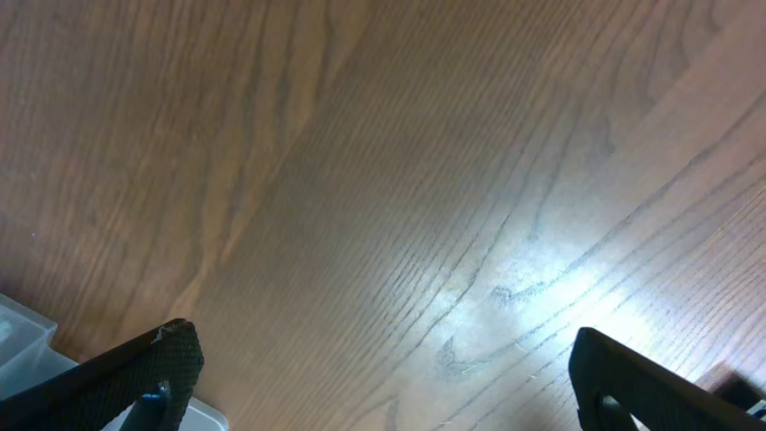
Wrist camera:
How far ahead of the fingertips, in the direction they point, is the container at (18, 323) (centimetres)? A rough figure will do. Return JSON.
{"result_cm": 17}
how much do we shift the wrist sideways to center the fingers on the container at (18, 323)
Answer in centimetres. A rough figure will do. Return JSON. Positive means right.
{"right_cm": -30}
